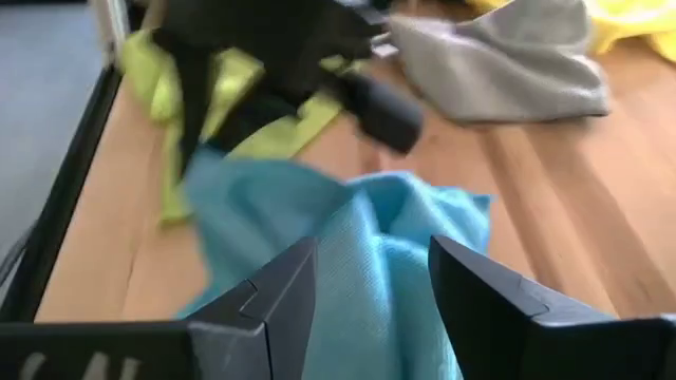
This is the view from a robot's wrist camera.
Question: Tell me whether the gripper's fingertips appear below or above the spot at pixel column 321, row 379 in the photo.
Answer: above

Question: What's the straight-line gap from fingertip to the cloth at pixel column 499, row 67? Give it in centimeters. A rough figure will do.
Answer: about 27 centimeters

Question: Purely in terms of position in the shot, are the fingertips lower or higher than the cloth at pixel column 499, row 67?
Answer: lower

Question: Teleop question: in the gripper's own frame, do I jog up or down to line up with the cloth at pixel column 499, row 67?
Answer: up

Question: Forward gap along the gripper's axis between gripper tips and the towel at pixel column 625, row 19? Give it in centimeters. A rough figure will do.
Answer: about 29 centimeters

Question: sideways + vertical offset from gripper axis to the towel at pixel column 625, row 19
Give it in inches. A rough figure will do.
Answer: right 11 inches / up 4 inches

